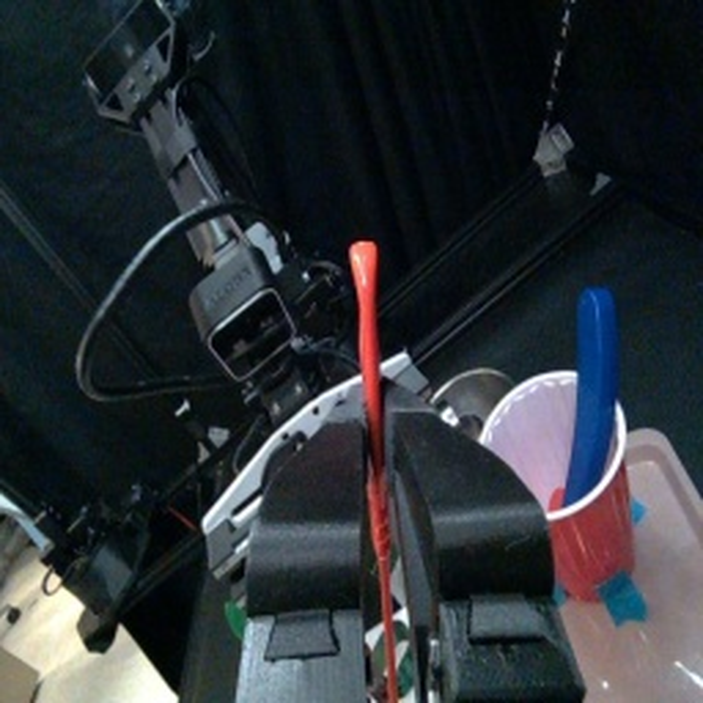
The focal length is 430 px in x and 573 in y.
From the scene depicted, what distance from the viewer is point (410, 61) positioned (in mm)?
649

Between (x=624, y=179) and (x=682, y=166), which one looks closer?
(x=682, y=166)

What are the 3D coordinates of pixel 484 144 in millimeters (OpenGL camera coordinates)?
(211, 248, -692)

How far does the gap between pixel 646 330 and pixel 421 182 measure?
386 millimetres

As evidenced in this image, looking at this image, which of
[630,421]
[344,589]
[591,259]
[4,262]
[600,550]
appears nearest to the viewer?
[344,589]

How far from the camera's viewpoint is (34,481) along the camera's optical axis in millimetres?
809

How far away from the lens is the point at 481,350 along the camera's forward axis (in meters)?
0.57

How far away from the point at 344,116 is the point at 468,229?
24.7 cm

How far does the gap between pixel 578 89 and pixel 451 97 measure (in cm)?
17.8

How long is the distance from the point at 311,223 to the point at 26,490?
0.60 meters

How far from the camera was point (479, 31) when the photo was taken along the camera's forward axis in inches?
24.84

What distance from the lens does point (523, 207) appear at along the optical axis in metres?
0.69

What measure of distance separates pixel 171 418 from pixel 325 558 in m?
0.84

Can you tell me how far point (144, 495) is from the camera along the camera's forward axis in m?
0.85

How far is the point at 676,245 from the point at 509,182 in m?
0.29

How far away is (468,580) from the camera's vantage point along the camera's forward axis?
0.233ft

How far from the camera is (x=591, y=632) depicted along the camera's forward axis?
1.030 feet

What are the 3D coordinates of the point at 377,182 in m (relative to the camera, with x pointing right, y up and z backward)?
(0.040, 0.208, -0.718)

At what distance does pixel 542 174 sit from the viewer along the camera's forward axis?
699mm

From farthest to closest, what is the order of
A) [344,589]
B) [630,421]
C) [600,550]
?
[630,421]
[600,550]
[344,589]

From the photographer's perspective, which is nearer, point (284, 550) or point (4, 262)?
point (284, 550)

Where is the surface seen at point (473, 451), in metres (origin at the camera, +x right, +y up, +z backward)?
(0.026, -0.016, -0.092)
